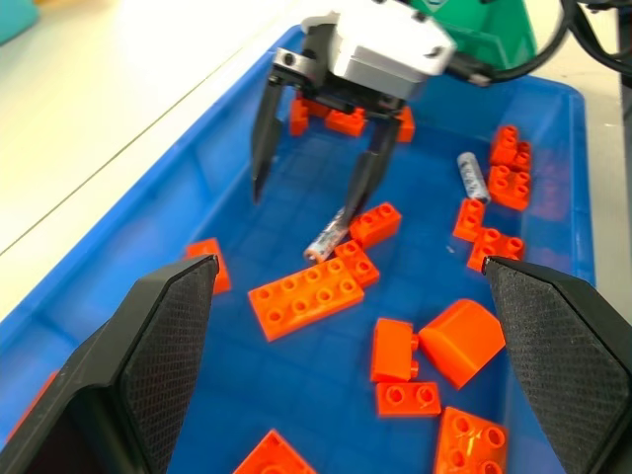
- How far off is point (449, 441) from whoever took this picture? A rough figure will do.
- Maybe 175 millimetres.
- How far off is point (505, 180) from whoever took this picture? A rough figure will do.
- Maybe 277 millimetres.
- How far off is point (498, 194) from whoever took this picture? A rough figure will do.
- Maybe 275 millimetres.
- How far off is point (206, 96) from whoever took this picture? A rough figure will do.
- Maybe 341 millimetres.
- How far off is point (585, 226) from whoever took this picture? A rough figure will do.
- Maybe 199 millimetres.
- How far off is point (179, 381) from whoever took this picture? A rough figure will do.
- Maybe 74 millimetres.
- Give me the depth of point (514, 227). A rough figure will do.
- The camera is 267 millimetres from point (514, 227).
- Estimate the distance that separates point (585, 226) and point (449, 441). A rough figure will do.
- Estimated: 129 millimetres.
